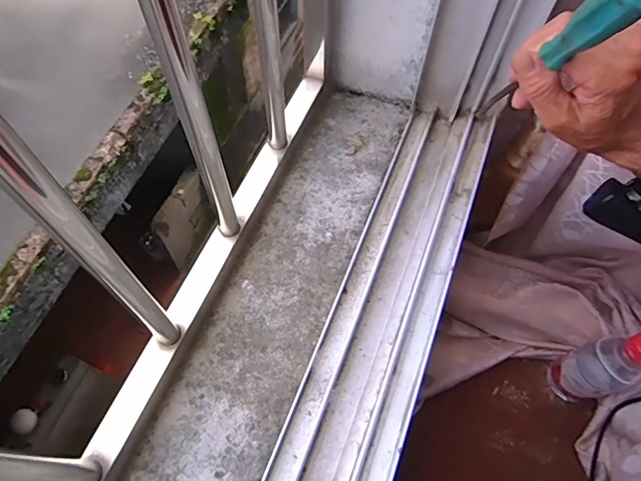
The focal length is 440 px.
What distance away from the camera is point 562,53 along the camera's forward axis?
268 mm

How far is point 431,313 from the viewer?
0.378 meters

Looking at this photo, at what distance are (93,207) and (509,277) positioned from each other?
101.54 inches

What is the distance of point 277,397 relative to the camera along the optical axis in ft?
1.195

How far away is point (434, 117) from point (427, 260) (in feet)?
0.605

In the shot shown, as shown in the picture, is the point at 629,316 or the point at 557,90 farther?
the point at 629,316

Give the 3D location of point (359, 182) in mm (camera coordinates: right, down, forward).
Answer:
(40, -61, 475)

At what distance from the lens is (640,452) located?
52.3 cm

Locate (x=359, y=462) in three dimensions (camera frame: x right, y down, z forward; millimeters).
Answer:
(28, 160, 322)

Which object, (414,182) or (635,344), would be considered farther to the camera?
(635,344)

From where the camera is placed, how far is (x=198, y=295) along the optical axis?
0.389 m

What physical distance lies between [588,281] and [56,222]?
72.1 centimetres

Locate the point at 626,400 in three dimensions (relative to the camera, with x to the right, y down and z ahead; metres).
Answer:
(0.381, 0.199, 0.586)

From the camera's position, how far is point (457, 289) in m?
0.666

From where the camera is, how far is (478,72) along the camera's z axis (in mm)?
445

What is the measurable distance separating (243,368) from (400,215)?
0.209 meters

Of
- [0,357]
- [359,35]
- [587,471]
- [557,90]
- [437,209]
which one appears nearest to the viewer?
[557,90]

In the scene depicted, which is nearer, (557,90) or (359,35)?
(557,90)

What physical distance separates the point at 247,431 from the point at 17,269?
96.27 inches

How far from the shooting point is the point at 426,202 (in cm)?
44.1

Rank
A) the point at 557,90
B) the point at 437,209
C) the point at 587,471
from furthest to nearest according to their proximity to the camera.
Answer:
the point at 587,471
the point at 437,209
the point at 557,90

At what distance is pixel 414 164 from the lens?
0.467 m

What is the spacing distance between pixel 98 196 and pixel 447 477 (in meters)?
2.611
